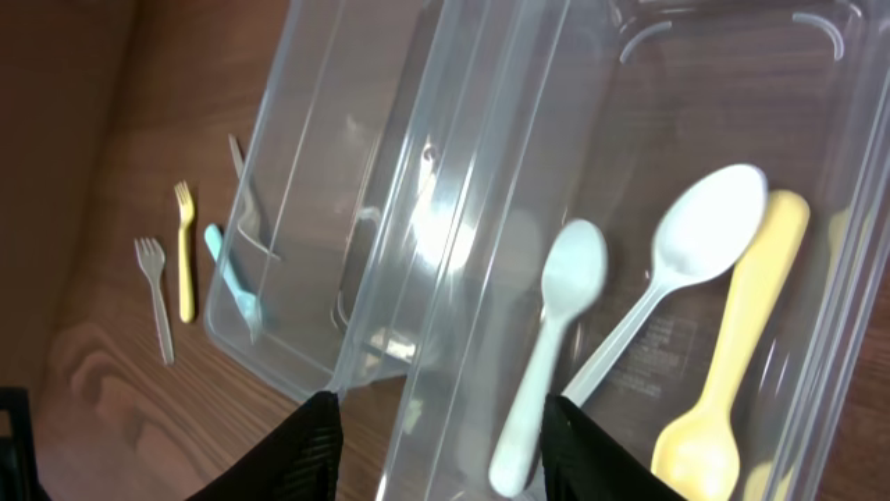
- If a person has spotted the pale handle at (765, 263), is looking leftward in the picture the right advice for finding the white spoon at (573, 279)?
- Yes
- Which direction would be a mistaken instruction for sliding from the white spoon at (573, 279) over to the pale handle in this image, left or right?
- Left
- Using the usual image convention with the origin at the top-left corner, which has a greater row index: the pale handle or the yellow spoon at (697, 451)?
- The yellow spoon
